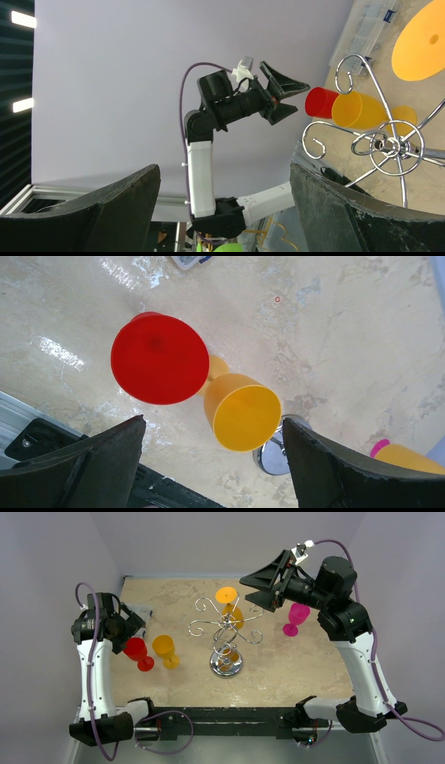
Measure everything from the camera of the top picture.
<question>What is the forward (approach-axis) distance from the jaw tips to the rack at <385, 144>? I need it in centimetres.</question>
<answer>5.5 cm</answer>
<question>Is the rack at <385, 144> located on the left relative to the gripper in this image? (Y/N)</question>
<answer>N</answer>
